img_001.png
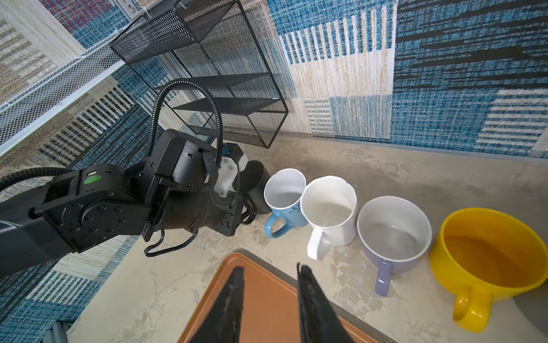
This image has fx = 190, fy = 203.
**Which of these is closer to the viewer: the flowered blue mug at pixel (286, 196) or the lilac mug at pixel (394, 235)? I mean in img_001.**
The lilac mug

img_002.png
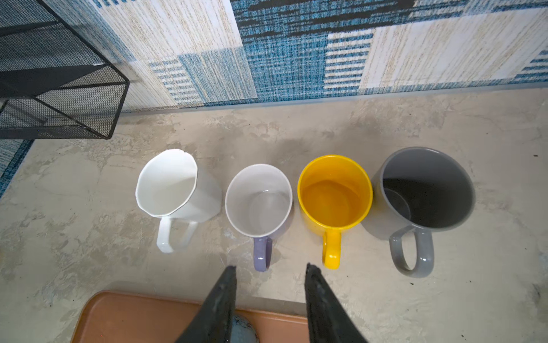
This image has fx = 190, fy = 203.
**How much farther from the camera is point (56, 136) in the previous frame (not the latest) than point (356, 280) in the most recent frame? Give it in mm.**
218 millimeters

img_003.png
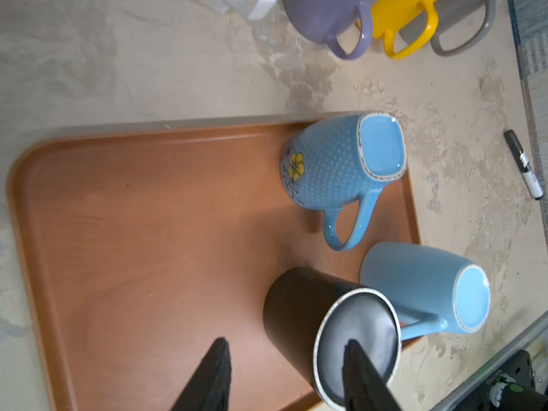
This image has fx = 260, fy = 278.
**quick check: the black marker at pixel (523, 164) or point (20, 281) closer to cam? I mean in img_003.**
Point (20, 281)

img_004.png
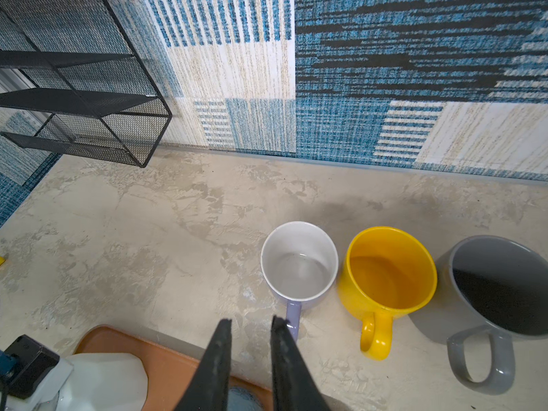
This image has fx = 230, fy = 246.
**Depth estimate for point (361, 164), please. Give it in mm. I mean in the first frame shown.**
434 millimeters

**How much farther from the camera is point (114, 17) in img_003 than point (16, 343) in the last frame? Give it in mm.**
57 millimeters

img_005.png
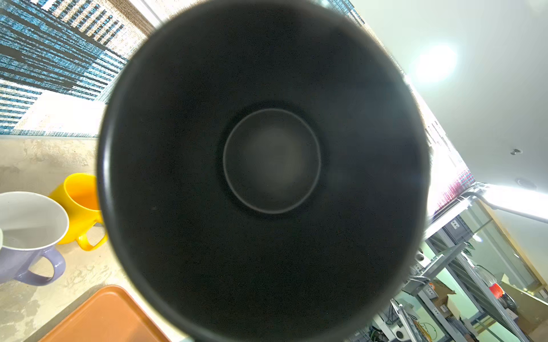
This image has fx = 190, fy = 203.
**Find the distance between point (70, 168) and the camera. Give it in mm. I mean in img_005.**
452 millimeters

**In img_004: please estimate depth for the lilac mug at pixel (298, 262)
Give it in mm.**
349 millimeters

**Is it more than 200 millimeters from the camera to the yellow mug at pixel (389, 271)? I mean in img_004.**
Yes

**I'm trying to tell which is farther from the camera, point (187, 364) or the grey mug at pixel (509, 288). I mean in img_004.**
Point (187, 364)

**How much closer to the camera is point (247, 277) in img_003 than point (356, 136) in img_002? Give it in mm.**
85 millimeters

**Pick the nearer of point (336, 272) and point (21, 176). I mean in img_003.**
Point (21, 176)

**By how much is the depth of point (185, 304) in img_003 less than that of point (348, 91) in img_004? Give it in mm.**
126 millimeters

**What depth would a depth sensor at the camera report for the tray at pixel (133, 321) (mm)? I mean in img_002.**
289 millimeters

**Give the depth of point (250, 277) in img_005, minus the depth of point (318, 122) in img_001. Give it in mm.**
-461 millimeters

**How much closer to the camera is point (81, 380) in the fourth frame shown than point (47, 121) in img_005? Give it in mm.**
245 millimeters

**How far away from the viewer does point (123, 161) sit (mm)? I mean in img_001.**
601 millimeters

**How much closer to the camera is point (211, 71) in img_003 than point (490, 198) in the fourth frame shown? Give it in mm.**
122 millimeters

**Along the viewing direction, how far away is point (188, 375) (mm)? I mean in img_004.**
288 millimeters

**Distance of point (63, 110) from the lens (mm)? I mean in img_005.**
465 millimeters

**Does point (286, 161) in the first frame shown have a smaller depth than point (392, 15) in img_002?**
No

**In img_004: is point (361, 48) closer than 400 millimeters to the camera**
Yes

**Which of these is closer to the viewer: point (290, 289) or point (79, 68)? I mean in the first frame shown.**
Point (290, 289)

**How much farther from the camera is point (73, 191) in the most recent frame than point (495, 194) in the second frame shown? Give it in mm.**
89 millimeters

